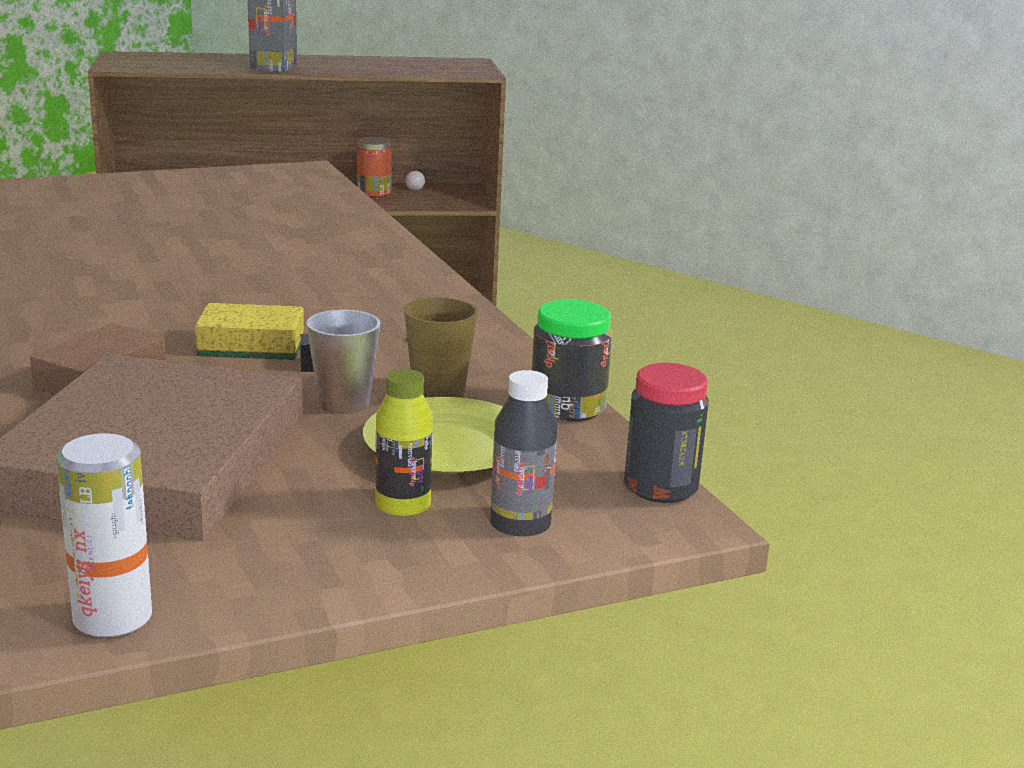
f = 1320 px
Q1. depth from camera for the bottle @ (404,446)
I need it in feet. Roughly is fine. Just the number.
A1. 3

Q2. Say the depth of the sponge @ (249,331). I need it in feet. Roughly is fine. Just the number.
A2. 4

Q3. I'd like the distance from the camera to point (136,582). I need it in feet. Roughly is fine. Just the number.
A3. 3

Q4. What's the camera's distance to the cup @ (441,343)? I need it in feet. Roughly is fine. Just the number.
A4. 4

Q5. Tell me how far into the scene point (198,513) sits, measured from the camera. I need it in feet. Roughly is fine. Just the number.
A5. 3

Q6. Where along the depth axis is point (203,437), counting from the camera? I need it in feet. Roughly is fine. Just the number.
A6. 4

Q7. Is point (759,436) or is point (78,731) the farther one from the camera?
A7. point (759,436)

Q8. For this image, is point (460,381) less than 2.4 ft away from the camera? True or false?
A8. false

